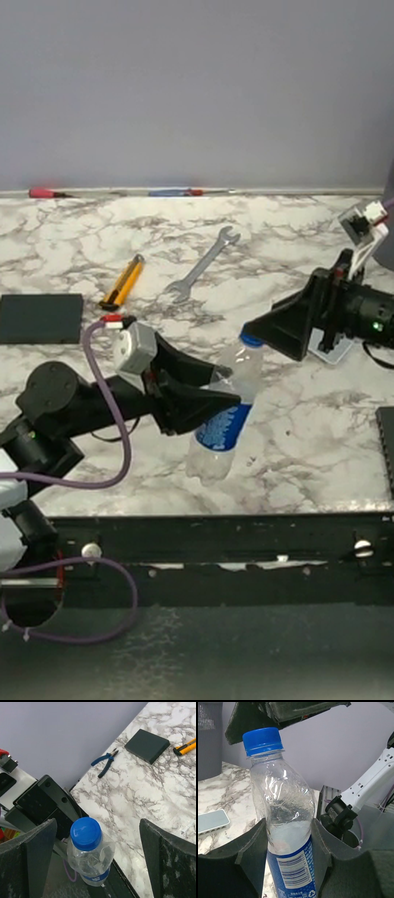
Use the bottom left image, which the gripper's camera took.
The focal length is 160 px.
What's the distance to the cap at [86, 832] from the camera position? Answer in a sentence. The depth of the cap at [86, 832] is 14.9 cm.
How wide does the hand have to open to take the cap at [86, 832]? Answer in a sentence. To fit around the cap at [86, 832], the fingers should spread 2.9 cm.
